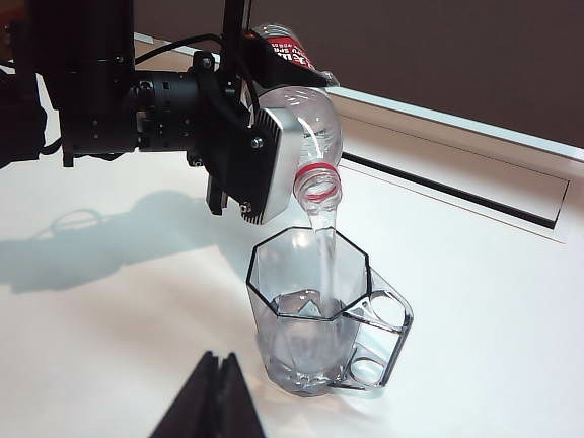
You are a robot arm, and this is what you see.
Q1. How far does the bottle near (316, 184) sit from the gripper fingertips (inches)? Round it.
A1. ~8 inches

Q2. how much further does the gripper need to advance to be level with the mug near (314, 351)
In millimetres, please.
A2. ~138 millimetres

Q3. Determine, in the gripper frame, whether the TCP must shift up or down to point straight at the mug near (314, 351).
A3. down

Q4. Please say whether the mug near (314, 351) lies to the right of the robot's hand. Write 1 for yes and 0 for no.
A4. 1

